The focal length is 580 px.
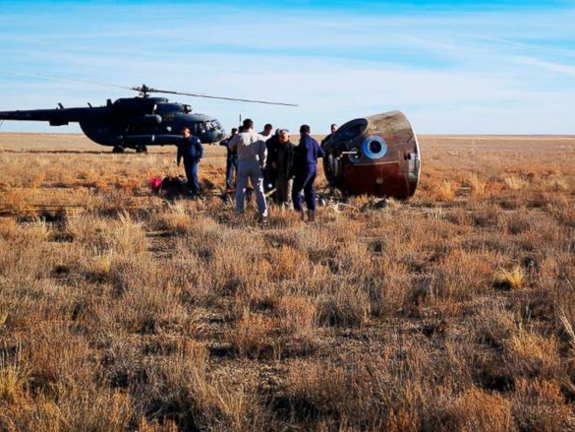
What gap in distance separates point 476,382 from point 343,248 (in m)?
5.65

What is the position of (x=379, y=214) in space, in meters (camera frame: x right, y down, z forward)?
(2.31, -0.05, 14.37)

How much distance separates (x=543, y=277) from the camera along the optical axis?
778 centimetres

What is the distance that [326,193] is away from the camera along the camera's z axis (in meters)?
17.9

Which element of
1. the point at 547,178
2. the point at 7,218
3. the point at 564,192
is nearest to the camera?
the point at 7,218

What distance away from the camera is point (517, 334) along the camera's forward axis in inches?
221

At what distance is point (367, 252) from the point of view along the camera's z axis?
33.1ft

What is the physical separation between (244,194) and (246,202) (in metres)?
2.31

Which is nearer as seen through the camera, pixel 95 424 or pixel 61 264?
pixel 95 424

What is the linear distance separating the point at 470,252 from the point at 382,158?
628cm

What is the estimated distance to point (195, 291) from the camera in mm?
7582

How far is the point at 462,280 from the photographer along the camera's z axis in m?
7.62

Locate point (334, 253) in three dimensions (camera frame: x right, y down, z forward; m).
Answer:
(0.83, 0.64, 10.08)

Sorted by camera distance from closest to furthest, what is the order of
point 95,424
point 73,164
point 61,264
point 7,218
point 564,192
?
point 95,424, point 61,264, point 7,218, point 564,192, point 73,164

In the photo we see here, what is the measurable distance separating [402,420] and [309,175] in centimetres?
966

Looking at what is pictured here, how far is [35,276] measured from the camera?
335 inches

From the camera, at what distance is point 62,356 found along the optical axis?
17.2ft

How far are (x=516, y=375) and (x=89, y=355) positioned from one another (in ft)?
12.3

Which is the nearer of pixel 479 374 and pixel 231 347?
pixel 479 374

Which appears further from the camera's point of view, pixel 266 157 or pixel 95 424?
pixel 266 157

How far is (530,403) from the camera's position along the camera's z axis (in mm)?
4127

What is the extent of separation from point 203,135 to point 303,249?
90.4 ft

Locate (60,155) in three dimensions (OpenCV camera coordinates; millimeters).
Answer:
(-15311, -4137, 42359)
